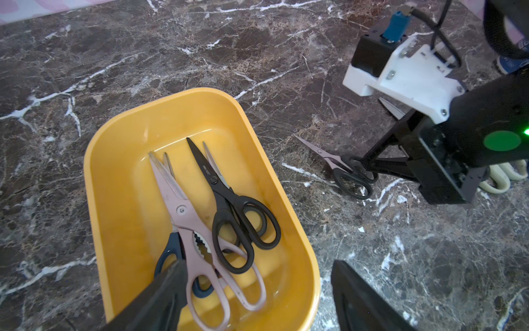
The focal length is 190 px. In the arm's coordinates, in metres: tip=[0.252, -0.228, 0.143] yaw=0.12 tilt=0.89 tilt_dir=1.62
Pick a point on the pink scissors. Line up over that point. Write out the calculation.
Pink scissors: pixel (183, 211)
Where the gripper would land: (249, 261)
Gap right in the image ≈ -0.077 m
Gap up in the image ≈ 0.048 m
Image right, in the arm's axes = (cos(yaw), sin(yaw)) = (cos(0.12), sin(0.12)) = (0.993, 0.120)
Image up, in the arm's axes = (-sin(yaw), cos(yaw)) = (-0.120, 0.993)
Move = gap right × image right + gap up × image up = -0.077 × (0.993, 0.120) + 0.048 × (-0.120, 0.993) = (-0.082, 0.038) m
Goal = tip + move = (0.252, -0.228) + (-0.082, 0.038) = (0.170, -0.190) m
Distance to move = √((-0.082)² + 0.038²) = 0.090 m
Lined up before the move (within 0.02 m)? 0.090 ≥ 0.02, so no
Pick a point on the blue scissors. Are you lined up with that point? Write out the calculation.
Blue scissors: pixel (167, 253)
Where the gripper would land: (249, 261)
Gap right in the image ≈ -0.089 m
Gap up in the image ≈ 0.007 m
Image right, in the arm's axes = (cos(yaw), sin(yaw)) = (cos(0.12), sin(0.12)) = (0.993, 0.120)
Image up, in the arm's axes = (-sin(yaw), cos(yaw)) = (-0.120, 0.993)
Move = gap right × image right + gap up × image up = -0.089 × (0.993, 0.120) + 0.007 × (-0.120, 0.993) = (-0.089, -0.004) m
Goal = tip + move = (0.252, -0.228) + (-0.089, -0.004) = (0.163, -0.232) m
Distance to move = √((-0.089)² + (-0.004)²) = 0.089 m
Lined up (within 0.02 m)? 0.089 ≥ 0.02, so no
